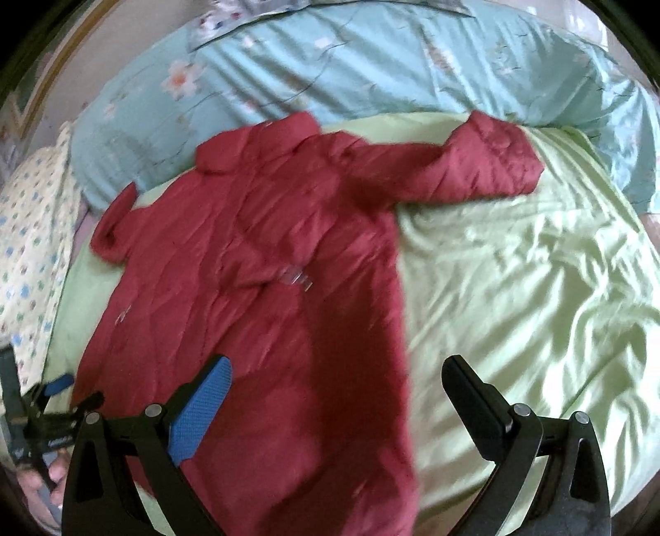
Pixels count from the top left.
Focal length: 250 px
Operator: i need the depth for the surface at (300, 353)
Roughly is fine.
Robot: ~8in
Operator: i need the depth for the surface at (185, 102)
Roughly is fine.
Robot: ~15in
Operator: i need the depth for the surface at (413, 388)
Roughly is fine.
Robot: ~7in
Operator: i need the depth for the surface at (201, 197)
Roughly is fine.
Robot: ~15in
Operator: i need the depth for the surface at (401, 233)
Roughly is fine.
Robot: ~11in
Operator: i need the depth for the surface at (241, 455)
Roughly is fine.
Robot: ~6in
